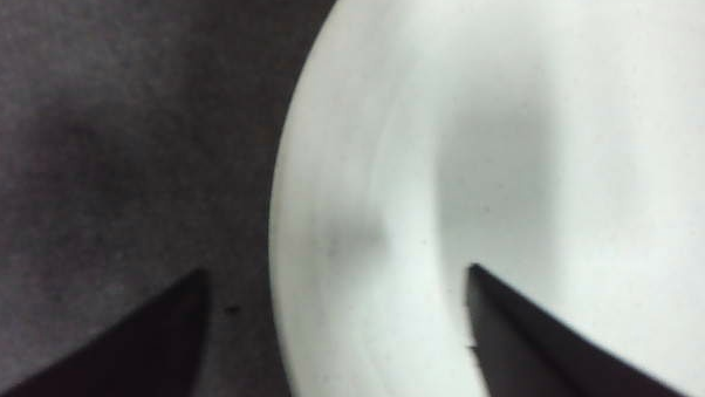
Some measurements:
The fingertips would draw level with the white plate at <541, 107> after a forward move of 3.7cm.
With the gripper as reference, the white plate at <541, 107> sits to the right.
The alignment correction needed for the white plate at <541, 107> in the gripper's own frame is 5.5cm to the right and 3.2cm up.
